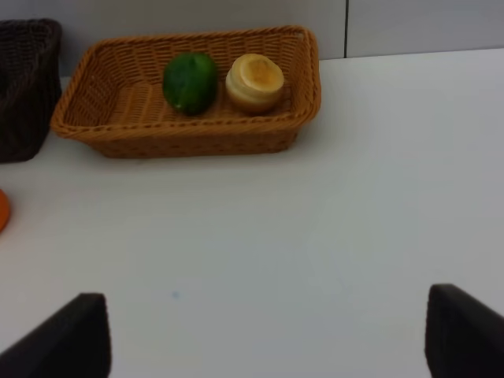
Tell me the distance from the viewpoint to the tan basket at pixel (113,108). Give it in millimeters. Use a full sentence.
The range from the camera to the tan basket at pixel (113,108) is 622 mm.
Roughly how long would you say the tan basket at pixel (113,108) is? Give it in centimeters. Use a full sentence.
The true length of the tan basket at pixel (113,108), not its pixel size, is 29.2 cm.
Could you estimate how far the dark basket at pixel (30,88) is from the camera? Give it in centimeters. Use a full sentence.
The distance from the camera to the dark basket at pixel (30,88) is 53.3 cm.
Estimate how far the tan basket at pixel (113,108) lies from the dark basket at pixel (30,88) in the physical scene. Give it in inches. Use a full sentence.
The distance separating the dark basket at pixel (30,88) and the tan basket at pixel (113,108) is roughly 4.3 in.
